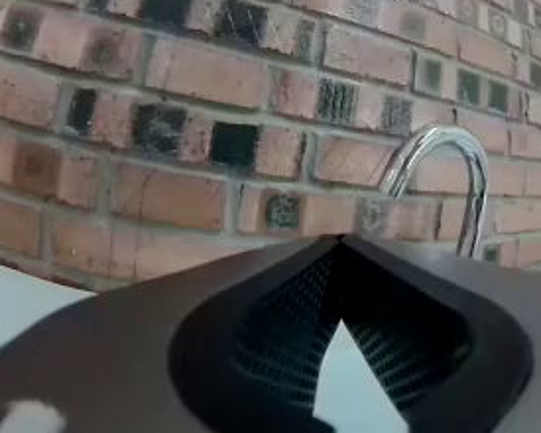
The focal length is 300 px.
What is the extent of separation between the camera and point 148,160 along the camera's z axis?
27.7cm

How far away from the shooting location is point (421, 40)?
289mm

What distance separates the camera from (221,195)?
29.9 centimetres

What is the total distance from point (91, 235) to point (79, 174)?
0.191ft

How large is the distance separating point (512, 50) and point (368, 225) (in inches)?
14.56

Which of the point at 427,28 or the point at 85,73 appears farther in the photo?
the point at 427,28

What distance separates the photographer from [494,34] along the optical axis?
1.003ft

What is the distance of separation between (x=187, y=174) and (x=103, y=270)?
129mm

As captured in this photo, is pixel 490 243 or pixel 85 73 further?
pixel 490 243

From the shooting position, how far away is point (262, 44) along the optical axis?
26.3 cm

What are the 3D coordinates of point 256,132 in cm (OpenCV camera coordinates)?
(-1.5, -8.0, 28.7)

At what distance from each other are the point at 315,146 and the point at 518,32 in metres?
0.414

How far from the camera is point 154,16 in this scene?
239 millimetres

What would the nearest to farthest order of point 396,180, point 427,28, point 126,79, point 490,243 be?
1. point 396,180
2. point 126,79
3. point 427,28
4. point 490,243

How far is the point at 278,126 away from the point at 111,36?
187mm

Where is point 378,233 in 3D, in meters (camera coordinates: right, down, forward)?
(0.124, 0.024, 0.344)

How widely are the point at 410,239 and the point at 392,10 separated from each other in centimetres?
28.9

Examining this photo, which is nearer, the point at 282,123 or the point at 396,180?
the point at 396,180

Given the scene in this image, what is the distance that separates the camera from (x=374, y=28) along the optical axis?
27.6 centimetres

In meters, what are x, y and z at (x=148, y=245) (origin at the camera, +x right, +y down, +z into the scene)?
(-0.116, 0.031, 0.299)

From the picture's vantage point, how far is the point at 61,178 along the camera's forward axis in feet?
0.878

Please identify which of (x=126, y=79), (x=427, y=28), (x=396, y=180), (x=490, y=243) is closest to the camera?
(x=396, y=180)

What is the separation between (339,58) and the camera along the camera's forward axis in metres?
0.279
